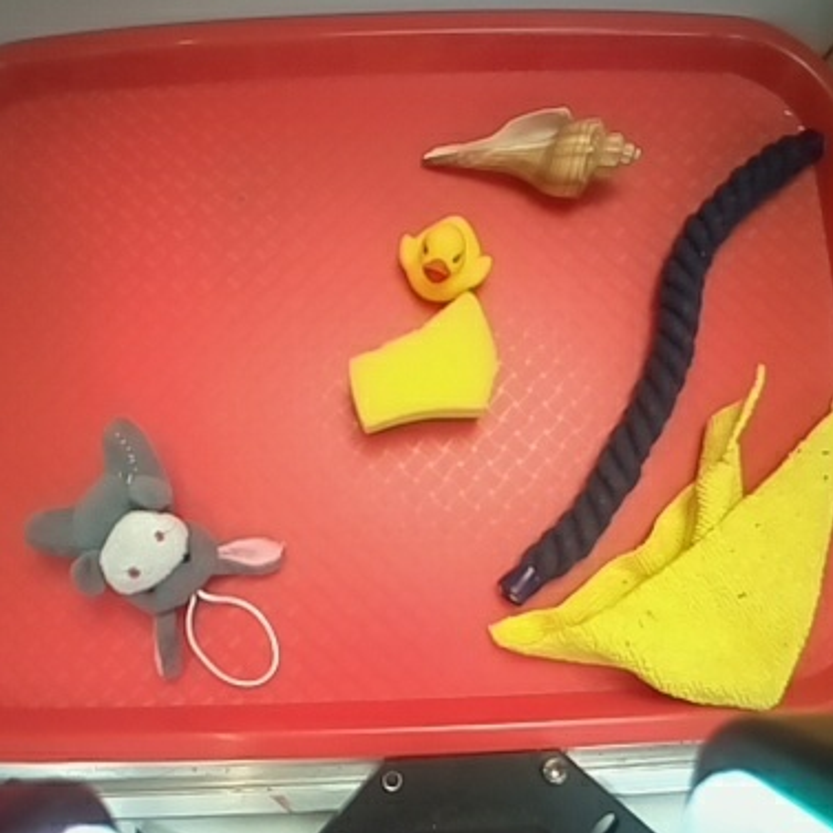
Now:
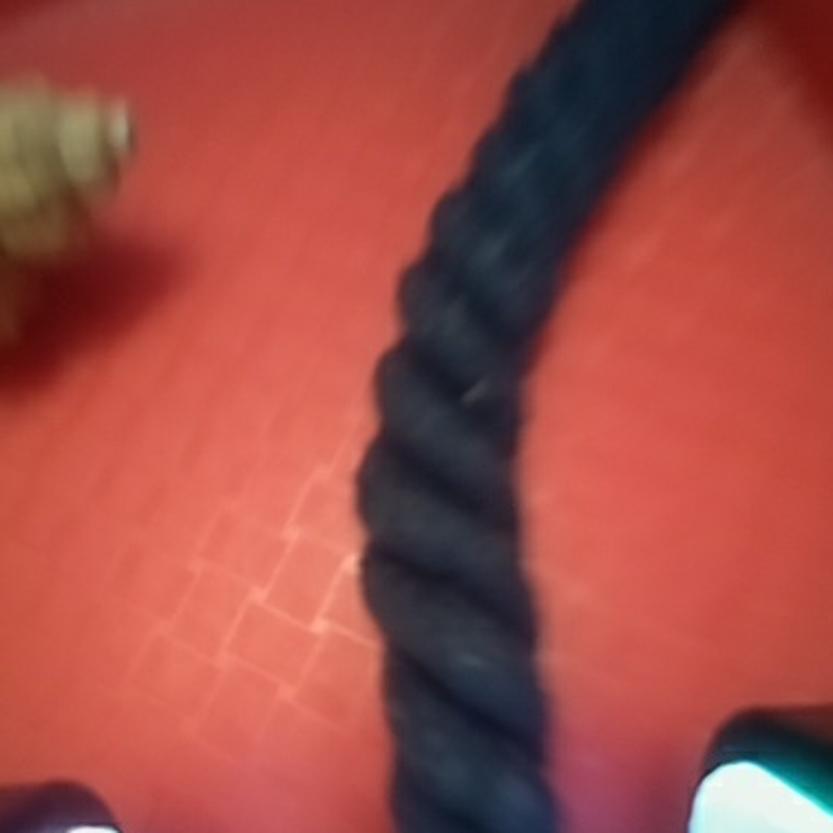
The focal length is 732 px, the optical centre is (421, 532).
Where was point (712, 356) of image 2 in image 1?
[762, 268]
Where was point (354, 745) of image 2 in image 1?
[640, 335]
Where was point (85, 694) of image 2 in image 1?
[572, 301]
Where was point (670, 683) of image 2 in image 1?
[724, 346]
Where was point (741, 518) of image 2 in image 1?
[756, 312]
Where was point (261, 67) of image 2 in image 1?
[656, 135]
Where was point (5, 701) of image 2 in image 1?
[549, 296]
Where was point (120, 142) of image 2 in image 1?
[634, 158]
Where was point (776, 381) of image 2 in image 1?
[778, 280]
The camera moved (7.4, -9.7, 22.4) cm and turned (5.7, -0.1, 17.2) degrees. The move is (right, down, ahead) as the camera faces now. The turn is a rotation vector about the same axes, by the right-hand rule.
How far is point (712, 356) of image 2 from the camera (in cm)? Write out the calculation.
Same point in image 1: (762, 268)
Lens distortion: too large to triangulate
Depth ≈ 8.8 cm
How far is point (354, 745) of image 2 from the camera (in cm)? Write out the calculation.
Same point in image 1: (640, 335)
Lens distortion: small
Without the rotation = (640, 335) rotated by (-5.7, 0.1, -17.2) degrees = (580, 356)
Disparity in y = 356 − 745 = -389 px
Pixels from centre = 356 − 532 = -176 px
Depth = (focal length × move down − pixels from centre × move ahead) ÷ disparity = (732 × (-9.7) − (-176) × 22.4) ÷ (-389) = (-7100.4 − (-3942.4)) ÷ (-389) = -3158 ÷ (-389) = 8.1 cm
